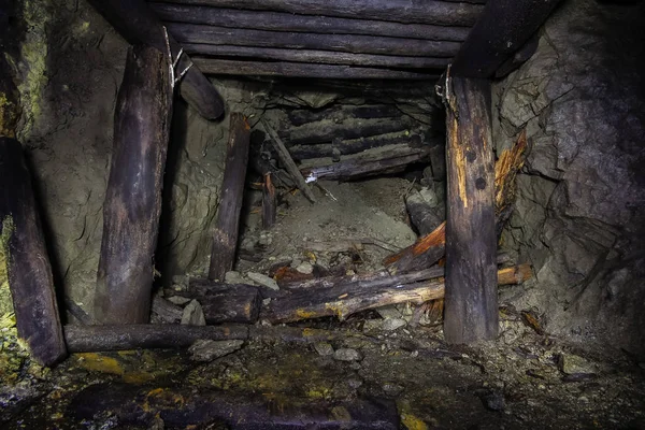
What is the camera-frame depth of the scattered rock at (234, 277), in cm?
398.6
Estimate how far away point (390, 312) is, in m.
3.489
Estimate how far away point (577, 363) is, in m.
2.521
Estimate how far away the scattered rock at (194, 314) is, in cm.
322.9
